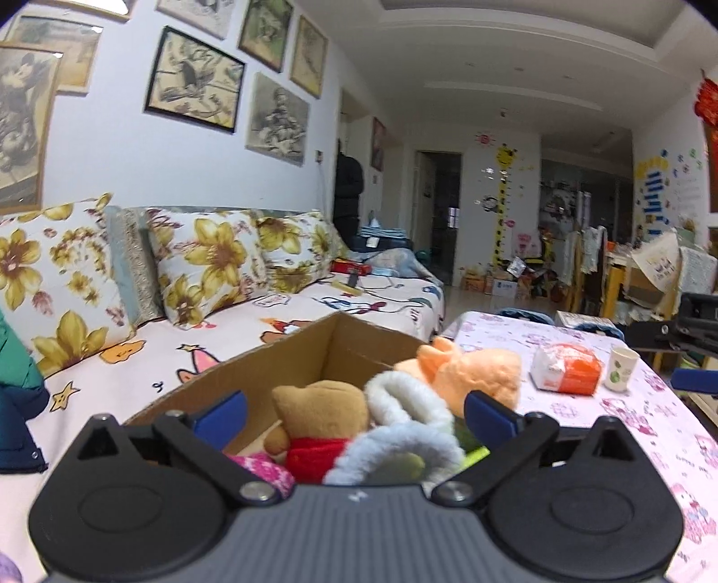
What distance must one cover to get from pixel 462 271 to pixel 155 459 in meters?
4.233

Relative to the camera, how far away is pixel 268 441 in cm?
21.5

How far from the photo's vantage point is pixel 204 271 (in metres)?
0.866

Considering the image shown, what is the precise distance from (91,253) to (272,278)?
736 millimetres

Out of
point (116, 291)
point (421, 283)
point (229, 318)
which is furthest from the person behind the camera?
point (421, 283)

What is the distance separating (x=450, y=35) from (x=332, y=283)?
198.1cm

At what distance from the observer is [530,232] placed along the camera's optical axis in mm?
3578

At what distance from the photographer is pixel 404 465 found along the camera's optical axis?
0.153 m

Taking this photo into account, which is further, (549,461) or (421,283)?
(421,283)

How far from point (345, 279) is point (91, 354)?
4.054ft

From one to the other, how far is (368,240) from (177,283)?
4.329 feet

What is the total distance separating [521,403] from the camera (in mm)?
436

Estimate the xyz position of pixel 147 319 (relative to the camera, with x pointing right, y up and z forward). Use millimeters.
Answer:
(-574, -16, 790)

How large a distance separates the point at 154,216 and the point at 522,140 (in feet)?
13.574

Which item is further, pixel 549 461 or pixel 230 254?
pixel 230 254

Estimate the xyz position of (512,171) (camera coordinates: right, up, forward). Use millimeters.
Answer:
(1910, 1757, 3517)

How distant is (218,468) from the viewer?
0.065 metres

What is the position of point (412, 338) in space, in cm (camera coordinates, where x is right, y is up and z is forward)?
(5.2, -2.3, 31.3)

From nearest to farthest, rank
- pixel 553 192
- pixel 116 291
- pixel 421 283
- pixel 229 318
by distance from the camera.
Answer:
pixel 116 291 < pixel 229 318 < pixel 421 283 < pixel 553 192

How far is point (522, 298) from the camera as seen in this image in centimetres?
366.1

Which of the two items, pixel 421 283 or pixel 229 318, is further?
pixel 421 283

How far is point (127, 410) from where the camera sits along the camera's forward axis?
41.0 cm

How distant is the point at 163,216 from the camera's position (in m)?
0.790
